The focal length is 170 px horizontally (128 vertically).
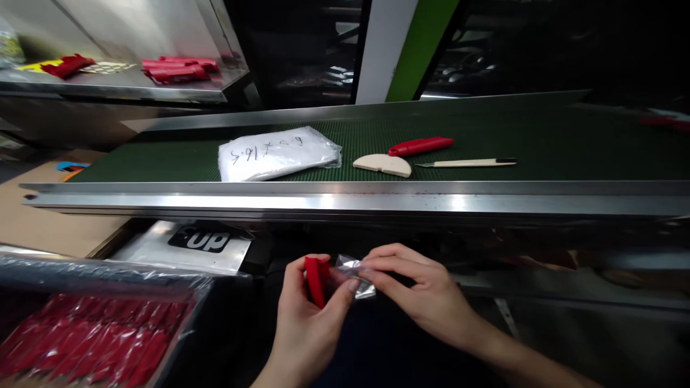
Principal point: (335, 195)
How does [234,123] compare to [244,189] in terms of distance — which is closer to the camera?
[244,189]

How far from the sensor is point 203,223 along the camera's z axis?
21.15 inches

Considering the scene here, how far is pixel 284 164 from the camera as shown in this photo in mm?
316

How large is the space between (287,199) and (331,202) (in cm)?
7.3

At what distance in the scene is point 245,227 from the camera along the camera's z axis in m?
0.39

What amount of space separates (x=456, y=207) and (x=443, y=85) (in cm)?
89.8

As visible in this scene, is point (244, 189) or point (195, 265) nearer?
point (244, 189)

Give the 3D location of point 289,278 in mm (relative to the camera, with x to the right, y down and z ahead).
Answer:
(-47, 114, 177)

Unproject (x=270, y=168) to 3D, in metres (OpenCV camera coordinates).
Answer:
(-0.116, -0.064, 0.311)

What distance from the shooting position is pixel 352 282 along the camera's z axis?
188mm

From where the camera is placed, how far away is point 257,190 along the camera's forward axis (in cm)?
29.0

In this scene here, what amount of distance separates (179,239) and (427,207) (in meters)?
0.66

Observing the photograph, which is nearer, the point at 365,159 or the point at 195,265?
the point at 365,159

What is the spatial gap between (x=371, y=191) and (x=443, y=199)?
0.343 feet

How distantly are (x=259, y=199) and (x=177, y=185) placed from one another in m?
0.15

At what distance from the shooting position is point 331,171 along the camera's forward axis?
325 millimetres

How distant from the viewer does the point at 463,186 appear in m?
0.26

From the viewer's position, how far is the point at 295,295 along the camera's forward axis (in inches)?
6.48

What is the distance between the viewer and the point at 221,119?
0.49 metres

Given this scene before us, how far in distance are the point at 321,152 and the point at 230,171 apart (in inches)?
6.90

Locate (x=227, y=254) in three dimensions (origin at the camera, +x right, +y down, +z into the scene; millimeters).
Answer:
(-306, 224, 489)
